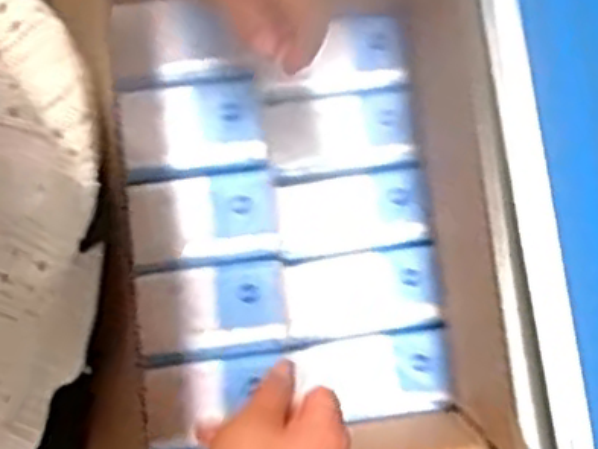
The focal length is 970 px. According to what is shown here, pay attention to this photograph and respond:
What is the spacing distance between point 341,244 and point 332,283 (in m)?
0.032

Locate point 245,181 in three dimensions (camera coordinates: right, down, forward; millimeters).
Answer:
(-37, -30, 674)

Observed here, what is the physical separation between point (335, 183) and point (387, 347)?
134mm

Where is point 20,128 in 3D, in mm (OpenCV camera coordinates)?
(-95, -33, 336)

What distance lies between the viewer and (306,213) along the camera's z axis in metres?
0.764

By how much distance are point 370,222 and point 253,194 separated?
0.121 meters

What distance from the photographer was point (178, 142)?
0.673 metres

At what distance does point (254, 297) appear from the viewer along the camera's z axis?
26.35 inches

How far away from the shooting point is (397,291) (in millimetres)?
747

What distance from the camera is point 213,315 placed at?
667mm

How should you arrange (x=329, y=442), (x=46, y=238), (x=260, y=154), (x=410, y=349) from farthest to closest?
(x=410, y=349) → (x=260, y=154) → (x=329, y=442) → (x=46, y=238)

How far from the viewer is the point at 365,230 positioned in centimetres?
75.5

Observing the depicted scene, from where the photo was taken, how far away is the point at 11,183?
13.17 inches

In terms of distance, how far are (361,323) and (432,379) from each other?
0.069 m

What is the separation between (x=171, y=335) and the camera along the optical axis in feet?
2.182

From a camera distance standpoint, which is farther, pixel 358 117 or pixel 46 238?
pixel 358 117

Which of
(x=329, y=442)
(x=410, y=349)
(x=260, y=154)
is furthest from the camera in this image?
(x=410, y=349)

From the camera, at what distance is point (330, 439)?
0.477m

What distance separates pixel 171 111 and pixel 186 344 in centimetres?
16.0

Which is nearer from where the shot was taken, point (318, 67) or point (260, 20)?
point (260, 20)

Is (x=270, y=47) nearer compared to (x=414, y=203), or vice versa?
(x=270, y=47)

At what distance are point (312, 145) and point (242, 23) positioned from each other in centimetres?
27.9

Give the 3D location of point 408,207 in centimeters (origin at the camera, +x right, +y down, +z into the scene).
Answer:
(8.5, -1.3, 74.9)
